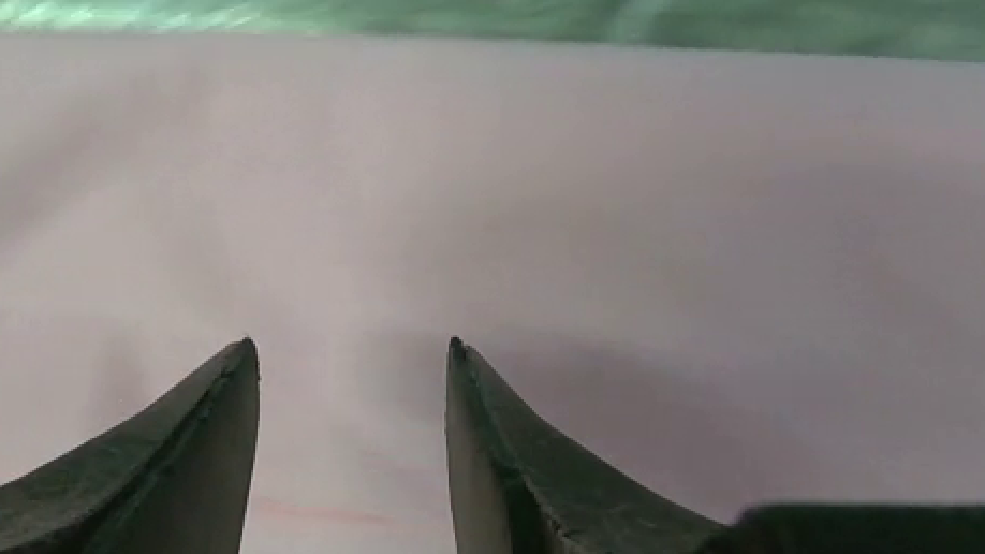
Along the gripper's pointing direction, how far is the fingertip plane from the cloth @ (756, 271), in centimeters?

4.2

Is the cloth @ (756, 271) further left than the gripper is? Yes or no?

No

